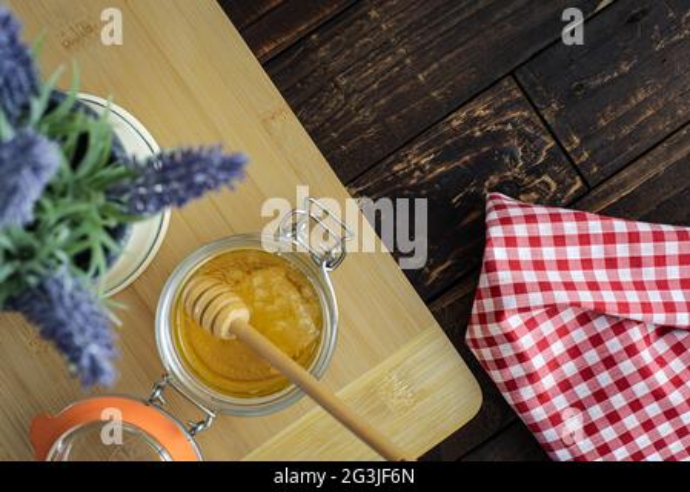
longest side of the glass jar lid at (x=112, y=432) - 8 cm
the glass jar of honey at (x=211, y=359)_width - 9 cm
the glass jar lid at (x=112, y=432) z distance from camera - 67 cm
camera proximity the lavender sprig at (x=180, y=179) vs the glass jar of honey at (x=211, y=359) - the lavender sprig
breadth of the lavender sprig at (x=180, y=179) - 2 cm
